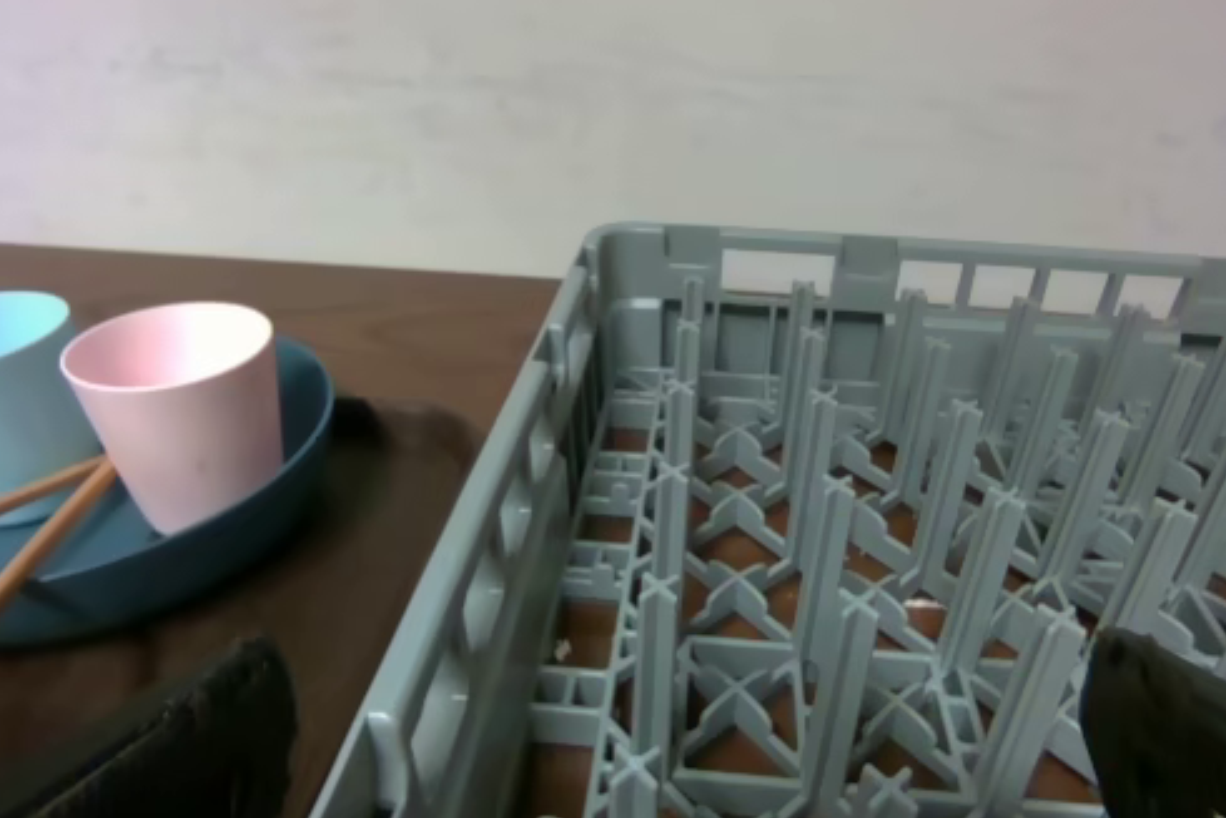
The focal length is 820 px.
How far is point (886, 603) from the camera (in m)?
0.313
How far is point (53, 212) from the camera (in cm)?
63.7
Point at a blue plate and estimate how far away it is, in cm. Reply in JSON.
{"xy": [121, 570], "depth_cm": 27.9}
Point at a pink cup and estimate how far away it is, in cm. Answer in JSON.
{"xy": [184, 355], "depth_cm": 34.9}
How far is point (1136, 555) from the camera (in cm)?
26.6
